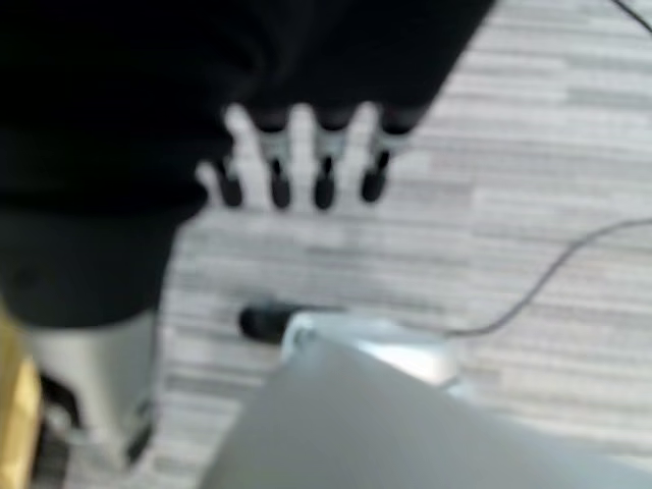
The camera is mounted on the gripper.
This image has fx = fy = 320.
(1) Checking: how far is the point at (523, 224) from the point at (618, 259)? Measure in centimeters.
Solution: 15.5
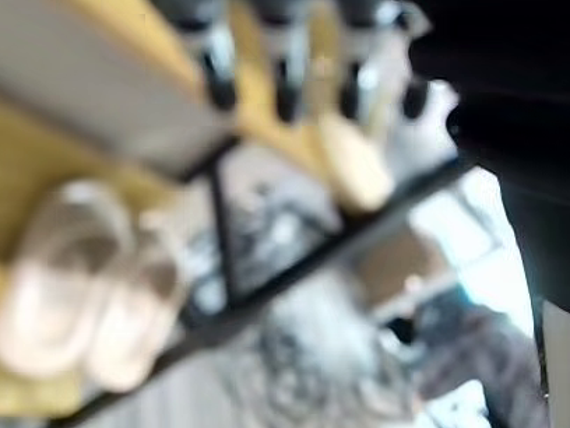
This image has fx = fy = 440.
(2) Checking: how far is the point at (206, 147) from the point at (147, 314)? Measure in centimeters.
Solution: 27.8
